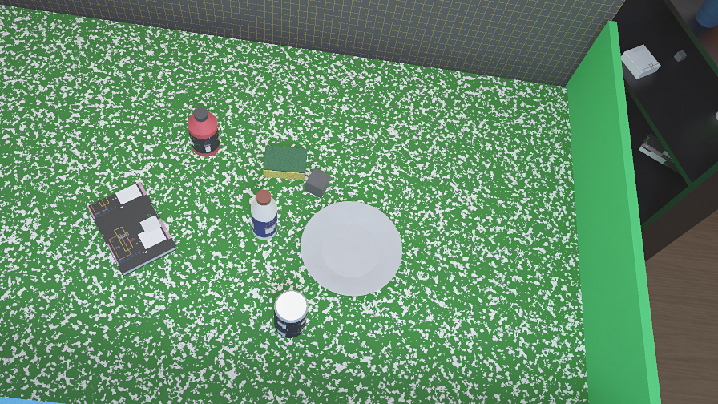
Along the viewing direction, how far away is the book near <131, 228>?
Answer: 1.4 metres
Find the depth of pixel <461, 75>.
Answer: 1.7 metres
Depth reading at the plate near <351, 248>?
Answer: 1.5 metres
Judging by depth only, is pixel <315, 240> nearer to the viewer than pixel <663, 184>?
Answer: Yes
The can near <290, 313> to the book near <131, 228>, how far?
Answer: 0.4 metres
